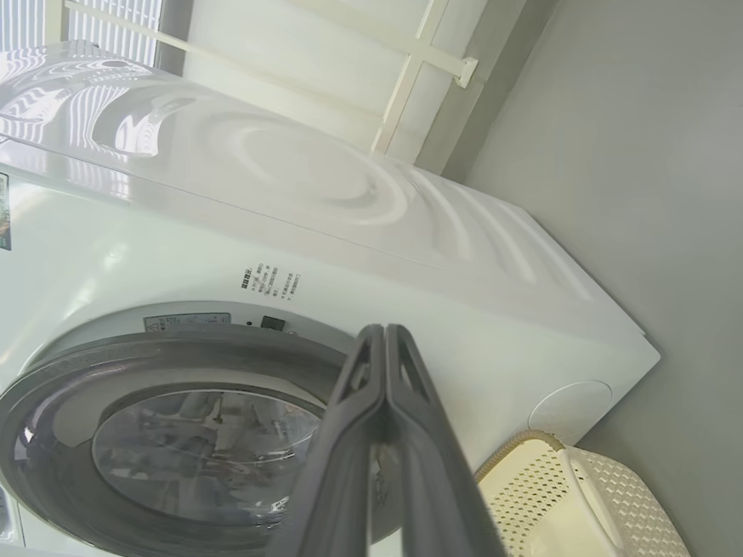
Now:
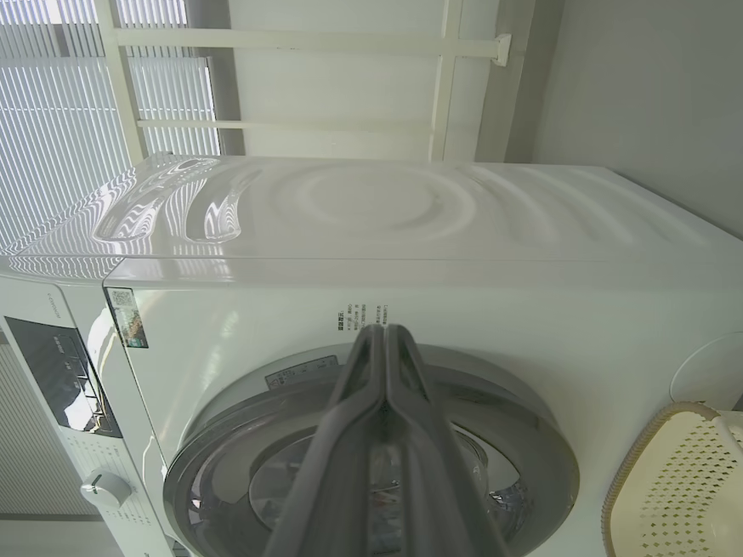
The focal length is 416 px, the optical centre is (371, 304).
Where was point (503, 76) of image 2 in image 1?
[460, 98]
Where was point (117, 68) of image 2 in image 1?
out of view
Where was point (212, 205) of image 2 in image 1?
[130, 117]
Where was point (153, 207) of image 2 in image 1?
[57, 96]
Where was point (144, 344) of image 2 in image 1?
[7, 245]
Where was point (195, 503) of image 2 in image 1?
[27, 436]
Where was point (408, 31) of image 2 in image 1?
[386, 19]
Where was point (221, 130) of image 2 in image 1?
[161, 43]
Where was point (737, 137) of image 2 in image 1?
[638, 216]
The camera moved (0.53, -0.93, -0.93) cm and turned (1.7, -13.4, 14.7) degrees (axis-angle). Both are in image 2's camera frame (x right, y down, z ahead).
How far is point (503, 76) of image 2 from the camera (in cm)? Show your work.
Match in image 1: (460, 98)
Lens distortion: small
With the camera's turn undone = (460, 98) rotated by (-1.7, 13.4, -14.7) degrees = (507, 71)
Parallax in y = 71 − 76 = -5 px, too small to triangulate
Depth ≈ 109.5 cm
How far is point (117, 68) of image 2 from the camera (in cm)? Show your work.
Match in image 1: out of view, so can't triangulate
Depth ≈ 107.5 cm
